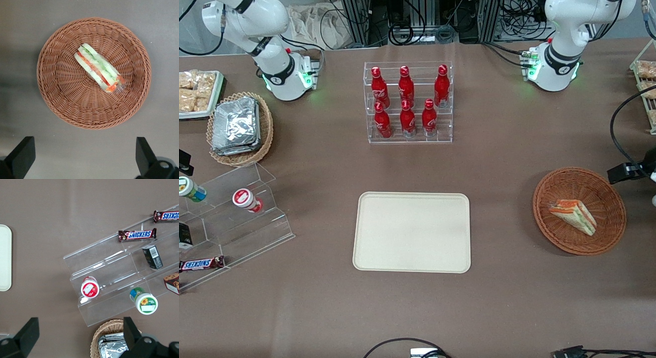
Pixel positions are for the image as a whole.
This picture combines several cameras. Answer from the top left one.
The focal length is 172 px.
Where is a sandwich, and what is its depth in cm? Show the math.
Location: (99, 67)
Opposite edges: (91, 76), (107, 61)
Apparent size = sqrt((107 - 91)**2 + (76 - 61)**2) = 22 px
Physical size ~ 5.0 cm
Depth = focal length * physical size / apparent size = 172 * 5.0 / 22 = 39.1 cm
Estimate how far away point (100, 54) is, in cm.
46.0
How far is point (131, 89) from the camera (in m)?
0.483
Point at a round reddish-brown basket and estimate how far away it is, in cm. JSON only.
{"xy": [63, 95], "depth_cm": 50.1}
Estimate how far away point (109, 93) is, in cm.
49.4
